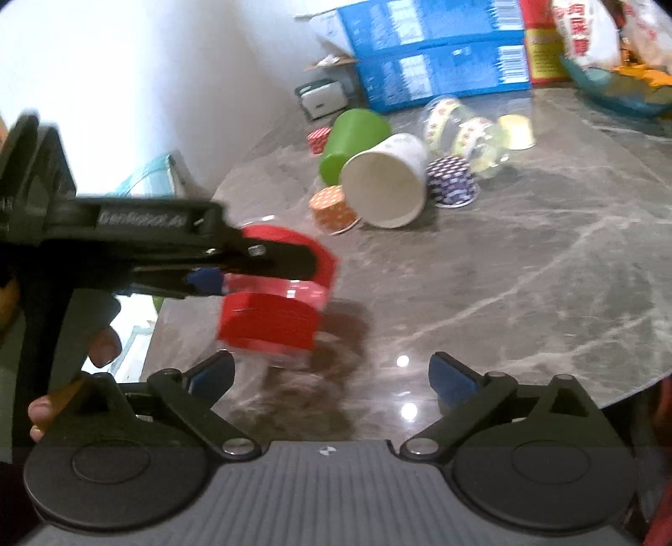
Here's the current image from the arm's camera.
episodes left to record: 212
How far does the camera sit from the point at (203,423) in mm? Answer in JSON. -> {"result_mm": 63}
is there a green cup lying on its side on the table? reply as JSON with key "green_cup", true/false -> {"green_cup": true}
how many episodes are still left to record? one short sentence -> There are 212 episodes left to record.
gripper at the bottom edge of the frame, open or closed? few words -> Open, jaws spread apart
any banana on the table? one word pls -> No
